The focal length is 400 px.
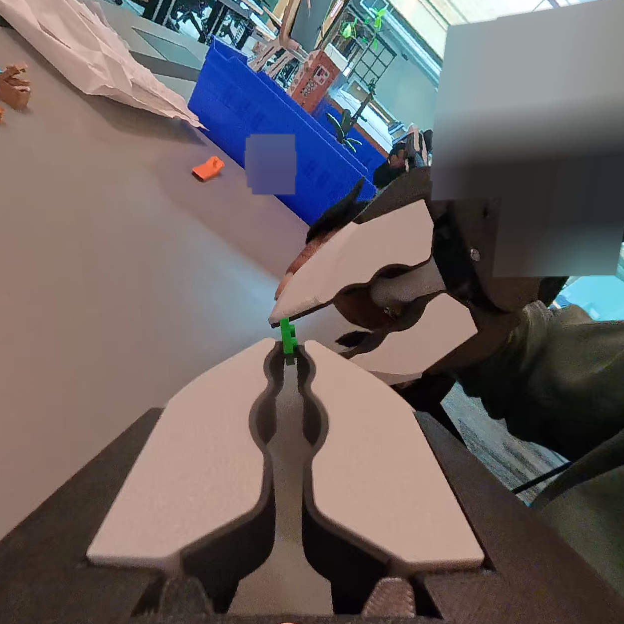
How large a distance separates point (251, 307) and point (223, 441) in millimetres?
269

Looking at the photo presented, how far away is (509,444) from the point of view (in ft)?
9.258

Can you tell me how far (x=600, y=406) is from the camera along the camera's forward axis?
0.346m

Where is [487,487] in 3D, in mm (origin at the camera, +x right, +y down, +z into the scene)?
(33, 34, 74)

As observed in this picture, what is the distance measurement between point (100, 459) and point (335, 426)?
49 mm

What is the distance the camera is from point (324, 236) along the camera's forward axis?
0.212 metres

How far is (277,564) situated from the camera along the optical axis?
0.181m

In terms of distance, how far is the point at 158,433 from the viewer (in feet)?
0.269

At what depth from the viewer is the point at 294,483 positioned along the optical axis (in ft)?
0.750

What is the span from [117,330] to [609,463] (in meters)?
0.361

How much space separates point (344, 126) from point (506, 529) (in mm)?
1179

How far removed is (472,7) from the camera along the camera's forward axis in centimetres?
553.6

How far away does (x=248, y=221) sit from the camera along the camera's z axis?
1.575ft

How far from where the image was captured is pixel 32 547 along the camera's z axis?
0.056m

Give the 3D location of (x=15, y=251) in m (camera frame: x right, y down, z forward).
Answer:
(-0.163, -0.031, 0.220)

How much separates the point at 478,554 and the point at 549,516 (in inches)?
10.80

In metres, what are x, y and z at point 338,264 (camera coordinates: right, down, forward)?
(0.010, -0.017, 0.172)
